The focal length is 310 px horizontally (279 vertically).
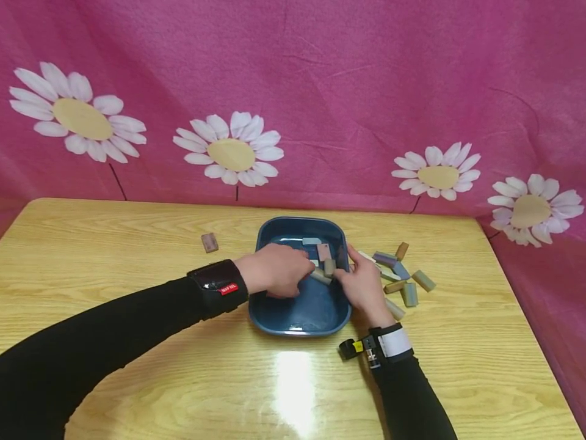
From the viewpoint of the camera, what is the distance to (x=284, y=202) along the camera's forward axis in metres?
0.68

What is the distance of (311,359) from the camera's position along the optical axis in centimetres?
49.4

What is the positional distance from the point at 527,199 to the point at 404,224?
24.4cm

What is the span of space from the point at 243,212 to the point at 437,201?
44.1 cm

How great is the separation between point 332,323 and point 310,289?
0.08 metres

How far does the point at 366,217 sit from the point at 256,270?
386 millimetres

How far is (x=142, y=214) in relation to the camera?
0.67m

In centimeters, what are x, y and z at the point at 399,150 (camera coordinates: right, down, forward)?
(19.5, -14.1, 54.8)

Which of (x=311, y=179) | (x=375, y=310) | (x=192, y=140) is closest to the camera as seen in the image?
(x=375, y=310)

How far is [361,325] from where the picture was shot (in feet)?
1.70

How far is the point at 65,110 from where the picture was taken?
1.623ft

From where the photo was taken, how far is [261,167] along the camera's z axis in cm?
56.9

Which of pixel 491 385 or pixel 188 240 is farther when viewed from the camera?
pixel 188 240

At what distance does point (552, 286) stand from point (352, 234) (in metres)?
0.38

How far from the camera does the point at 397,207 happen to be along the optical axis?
0.70 meters

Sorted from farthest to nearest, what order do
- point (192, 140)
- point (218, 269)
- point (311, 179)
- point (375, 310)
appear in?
point (311, 179)
point (192, 140)
point (375, 310)
point (218, 269)

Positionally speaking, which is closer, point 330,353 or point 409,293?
point 330,353

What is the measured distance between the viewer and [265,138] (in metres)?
0.52

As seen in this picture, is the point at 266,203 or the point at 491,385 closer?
the point at 491,385

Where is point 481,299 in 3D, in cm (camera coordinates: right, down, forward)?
(37.2, 17.5, 57.7)

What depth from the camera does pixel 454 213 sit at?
27.34 inches

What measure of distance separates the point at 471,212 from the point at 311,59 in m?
0.52

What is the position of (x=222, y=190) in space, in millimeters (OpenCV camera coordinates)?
(-144, -67, 638)
